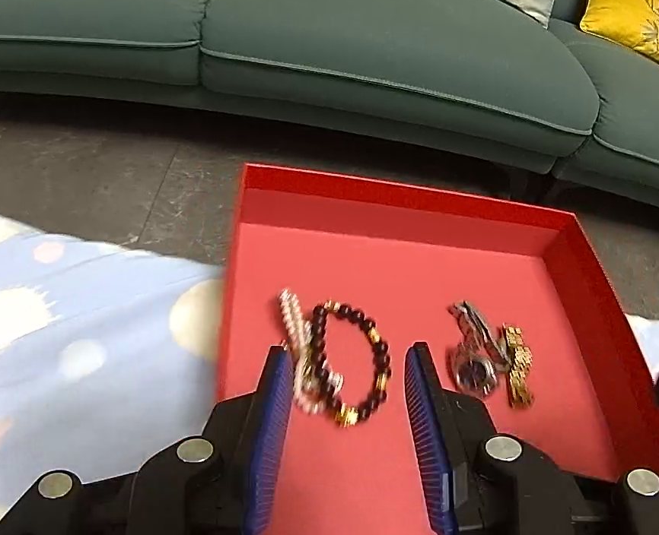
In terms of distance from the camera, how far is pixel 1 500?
0.522 feet

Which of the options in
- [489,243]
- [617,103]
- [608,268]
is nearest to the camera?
[489,243]

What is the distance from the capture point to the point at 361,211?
30.3 cm

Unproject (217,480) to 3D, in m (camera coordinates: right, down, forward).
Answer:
(-0.020, 0.038, 0.077)

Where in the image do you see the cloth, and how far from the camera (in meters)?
[5, 381], 0.196 meters

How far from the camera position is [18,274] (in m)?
0.239

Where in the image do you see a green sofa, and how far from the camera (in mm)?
(348,37), 656 mm

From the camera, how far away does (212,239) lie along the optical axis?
0.811 meters

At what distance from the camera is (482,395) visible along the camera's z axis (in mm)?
248

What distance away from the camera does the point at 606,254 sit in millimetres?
1018

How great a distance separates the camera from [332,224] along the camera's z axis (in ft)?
1.012

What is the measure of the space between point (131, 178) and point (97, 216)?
116mm

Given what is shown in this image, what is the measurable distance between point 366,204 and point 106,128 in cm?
87.1

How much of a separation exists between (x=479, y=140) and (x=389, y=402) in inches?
26.55

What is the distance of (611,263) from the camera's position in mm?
1001

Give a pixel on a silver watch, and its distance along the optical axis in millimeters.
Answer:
[469, 356], 254 millimeters

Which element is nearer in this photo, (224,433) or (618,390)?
(224,433)

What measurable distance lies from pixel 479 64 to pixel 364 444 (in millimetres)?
662

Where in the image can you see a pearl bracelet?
[294, 323]

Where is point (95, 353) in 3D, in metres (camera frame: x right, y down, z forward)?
(-0.122, 0.046, 0.222)

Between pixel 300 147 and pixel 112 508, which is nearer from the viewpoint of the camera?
pixel 112 508

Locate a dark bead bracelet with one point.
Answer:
[355, 365]

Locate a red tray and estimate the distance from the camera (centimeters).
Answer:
(603, 292), 27.6 centimeters
